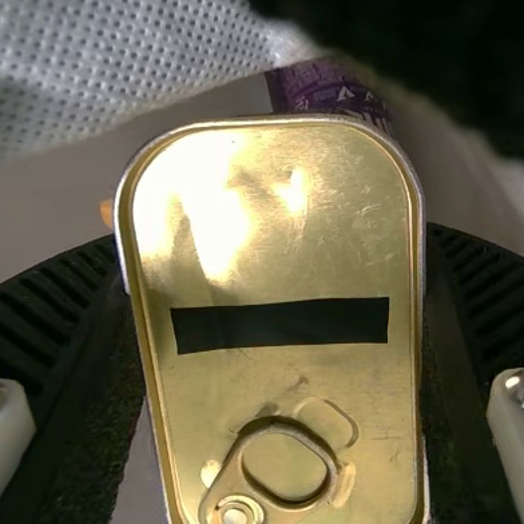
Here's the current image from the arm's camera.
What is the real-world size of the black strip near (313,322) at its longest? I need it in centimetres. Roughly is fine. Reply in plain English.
The estimated length of the black strip near (313,322) is 4 centimetres.

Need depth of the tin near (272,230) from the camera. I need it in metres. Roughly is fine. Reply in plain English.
In camera coordinates, the tin near (272,230) has a depth of 0.09 metres.

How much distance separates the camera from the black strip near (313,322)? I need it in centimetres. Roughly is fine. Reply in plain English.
Along the camera's viewing axis, the black strip near (313,322) is 10 centimetres out.

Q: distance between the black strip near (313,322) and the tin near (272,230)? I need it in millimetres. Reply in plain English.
Between the black strip near (313,322) and the tin near (272,230), the distance is 19 millimetres.

